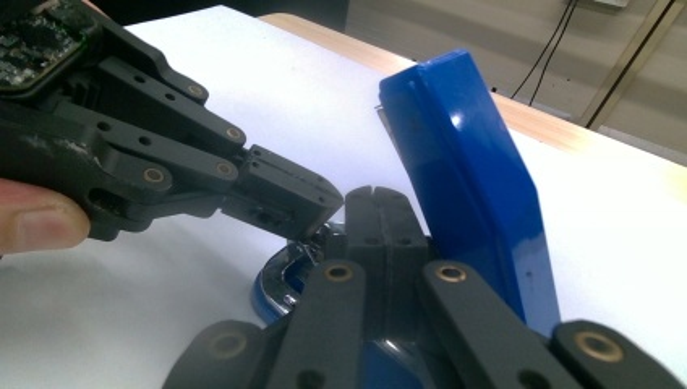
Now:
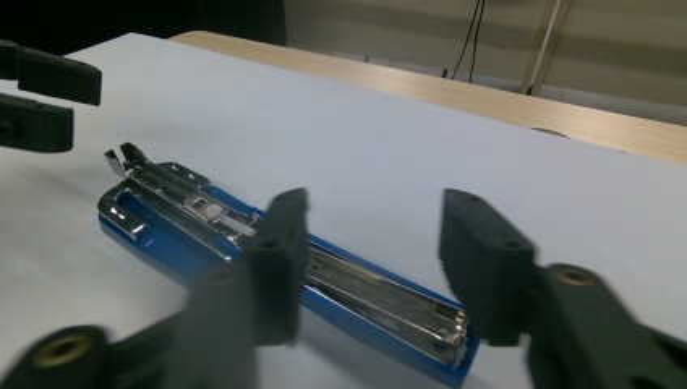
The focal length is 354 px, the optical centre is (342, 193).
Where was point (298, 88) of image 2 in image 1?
hidden
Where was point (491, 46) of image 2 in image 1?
[557, 75]
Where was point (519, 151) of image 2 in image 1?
out of view
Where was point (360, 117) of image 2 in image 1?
[539, 183]
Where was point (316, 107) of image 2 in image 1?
hidden
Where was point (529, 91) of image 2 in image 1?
[586, 126]
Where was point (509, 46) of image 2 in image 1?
[577, 78]
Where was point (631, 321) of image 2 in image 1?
on the gripper
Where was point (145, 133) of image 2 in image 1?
hidden
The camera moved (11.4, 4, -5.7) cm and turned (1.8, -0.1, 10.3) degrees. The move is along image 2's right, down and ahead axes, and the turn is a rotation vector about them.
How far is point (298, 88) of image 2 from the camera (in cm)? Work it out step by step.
Match in image 1: hidden, so can't triangulate
Estimated depth ≈ 33.7 cm
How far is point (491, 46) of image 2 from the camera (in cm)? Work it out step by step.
Match in image 1: (557, 75)
Lens distortion: small
Corrected for the turn = (557, 75) rotated by (-1.8, 0.1, -10.3) degrees = (532, 51)
Shift in x = 532 - 491 = 41 px
Pixels from centre = 532 - 342 = 190 px
Depth = (focal length * move right - pixels from centre * move ahead) / shift = (354 * 11.4 - 190 * (-5.7)) / 41 = (4035.6 - (-1083)) / 41 = 5118.6 / 41 = 124.8 cm
